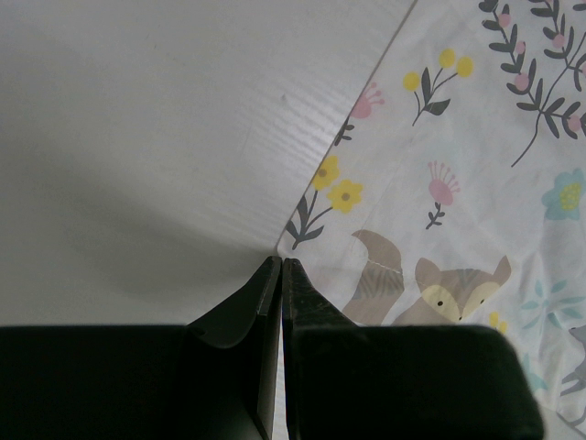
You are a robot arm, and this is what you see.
Give me the depth of the spot at <290, 246>. Give it in millimeters. A rough figure will do. Digits only.
151
Give me the depth of the spot at <562, 384>. Give it in millimeters. A rough figure will do. Digits only.
216
Give me the depth of the spot at <548, 92>. Give it in millimeters. A rough figure will do. Digits only.
166
Give me the depth of the spot at <286, 107>. Give it in millimeters. A rough figure will do. Digits only.
137
Give me the depth of the spot at <14, 92>. Give it in millimeters. A rough figure will do. Digits only.
112
Give me the depth of the spot at <126, 126>. Give it in millimeters. A rough figure will do. Digits only.
122
